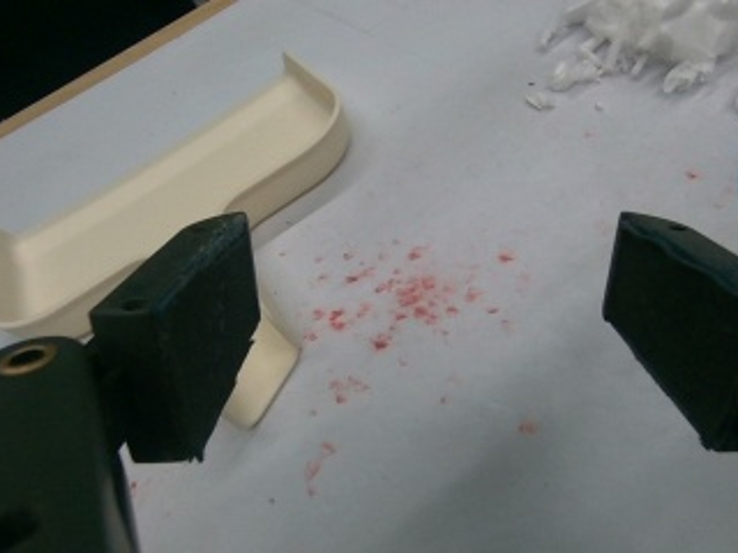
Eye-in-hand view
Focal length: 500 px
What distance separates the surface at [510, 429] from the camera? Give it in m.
0.133 m
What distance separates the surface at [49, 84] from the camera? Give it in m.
1.638 m
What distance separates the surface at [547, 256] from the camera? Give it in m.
0.161 m
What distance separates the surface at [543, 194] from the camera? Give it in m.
0.178 m
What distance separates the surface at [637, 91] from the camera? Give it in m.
0.192 m
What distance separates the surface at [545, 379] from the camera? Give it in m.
0.138 m
